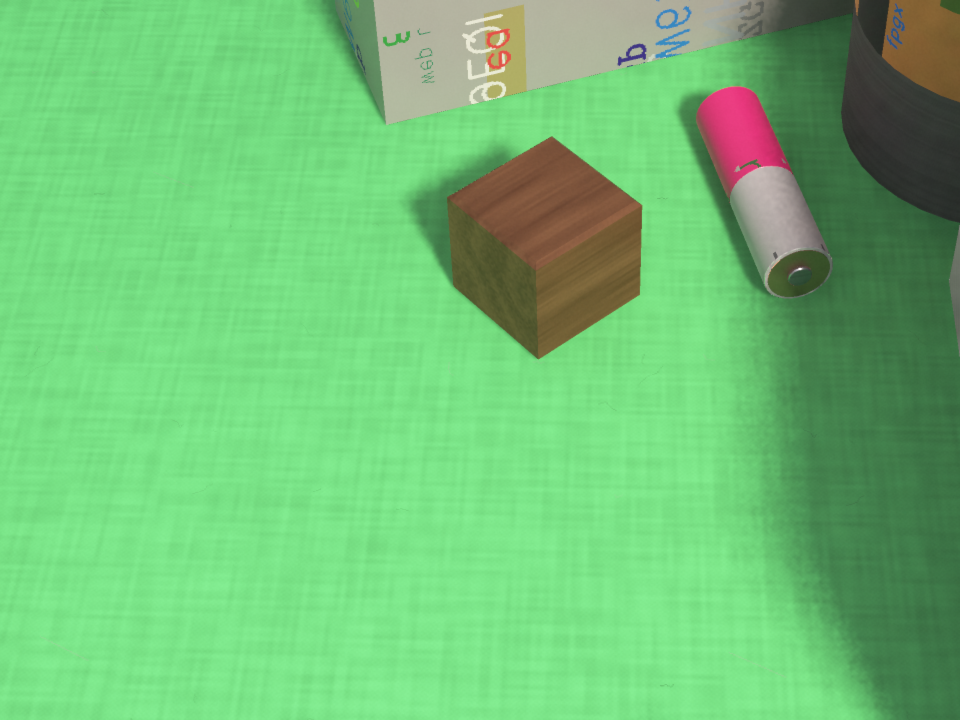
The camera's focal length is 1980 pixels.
Depth estimate for the block seen at [545, 246], please. In centimetres, please.
48 cm.

What is the distance between the camera and the battery seen at [763, 193] (centimetres)?
51 cm.

Verify: the spot at [730, 579] has smaller depth from the camera than the spot at [856, 70]. Answer yes or no.
Yes.

